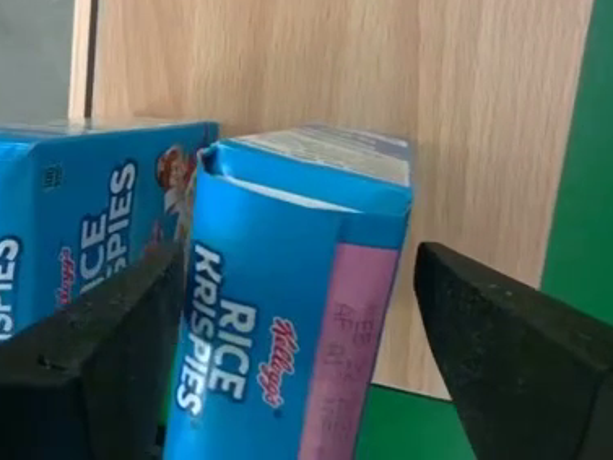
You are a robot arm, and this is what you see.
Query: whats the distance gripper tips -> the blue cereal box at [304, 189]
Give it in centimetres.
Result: 2.5 centimetres
